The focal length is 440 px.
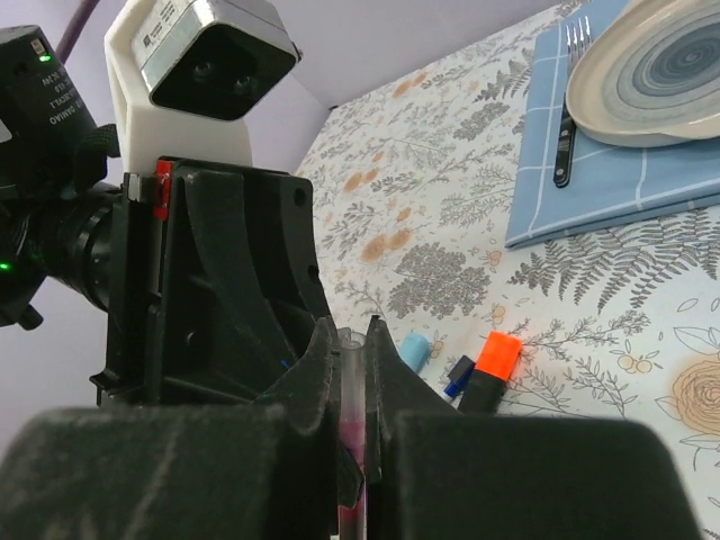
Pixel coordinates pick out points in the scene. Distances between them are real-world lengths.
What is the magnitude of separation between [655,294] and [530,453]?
0.305 m

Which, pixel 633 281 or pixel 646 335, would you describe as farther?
pixel 633 281

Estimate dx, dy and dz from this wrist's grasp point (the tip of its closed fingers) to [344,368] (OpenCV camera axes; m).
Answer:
(-0.002, 0.004, -0.041)

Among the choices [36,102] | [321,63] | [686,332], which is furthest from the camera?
[321,63]

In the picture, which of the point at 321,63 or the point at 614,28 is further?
the point at 321,63

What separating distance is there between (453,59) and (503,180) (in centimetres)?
32.9

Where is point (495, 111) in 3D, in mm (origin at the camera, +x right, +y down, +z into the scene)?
(159, -192, 517)

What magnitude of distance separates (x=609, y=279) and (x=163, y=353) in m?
0.290

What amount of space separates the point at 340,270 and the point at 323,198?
0.203 meters

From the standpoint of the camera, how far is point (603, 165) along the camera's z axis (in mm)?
359

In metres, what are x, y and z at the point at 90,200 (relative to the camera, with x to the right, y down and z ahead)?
(-0.120, -0.033, 0.194)

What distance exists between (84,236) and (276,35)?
0.114 meters

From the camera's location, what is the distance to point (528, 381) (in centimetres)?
31.0

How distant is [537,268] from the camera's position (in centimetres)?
35.6

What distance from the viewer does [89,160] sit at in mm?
190

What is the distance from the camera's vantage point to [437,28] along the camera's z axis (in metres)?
0.673

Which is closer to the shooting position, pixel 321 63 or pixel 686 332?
pixel 686 332

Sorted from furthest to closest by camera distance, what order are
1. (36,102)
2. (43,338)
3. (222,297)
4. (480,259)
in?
(43,338) > (480,259) > (36,102) > (222,297)

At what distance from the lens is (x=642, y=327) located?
275 mm

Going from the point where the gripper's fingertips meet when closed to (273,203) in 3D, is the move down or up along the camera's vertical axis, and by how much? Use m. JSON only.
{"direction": "up", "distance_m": 0.047}

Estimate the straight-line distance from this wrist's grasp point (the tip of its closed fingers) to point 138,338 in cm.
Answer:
8.2

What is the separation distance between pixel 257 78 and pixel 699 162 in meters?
0.305

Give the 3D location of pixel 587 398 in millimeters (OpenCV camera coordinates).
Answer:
(143, 78, 276)

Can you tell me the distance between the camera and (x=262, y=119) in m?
0.891

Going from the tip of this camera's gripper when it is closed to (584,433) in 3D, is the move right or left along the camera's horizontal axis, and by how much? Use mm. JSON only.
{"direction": "right", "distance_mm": 19}

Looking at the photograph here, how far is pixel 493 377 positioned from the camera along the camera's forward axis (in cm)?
31.4

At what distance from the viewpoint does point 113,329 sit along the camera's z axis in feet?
0.527
